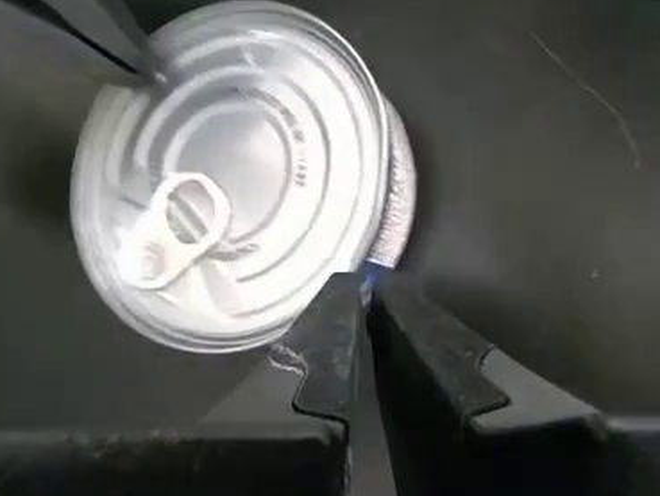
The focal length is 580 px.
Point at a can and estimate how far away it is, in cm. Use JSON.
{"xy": [233, 171], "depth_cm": 13.5}
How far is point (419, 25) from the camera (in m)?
0.163
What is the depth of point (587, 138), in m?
0.143
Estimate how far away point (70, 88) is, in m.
0.205
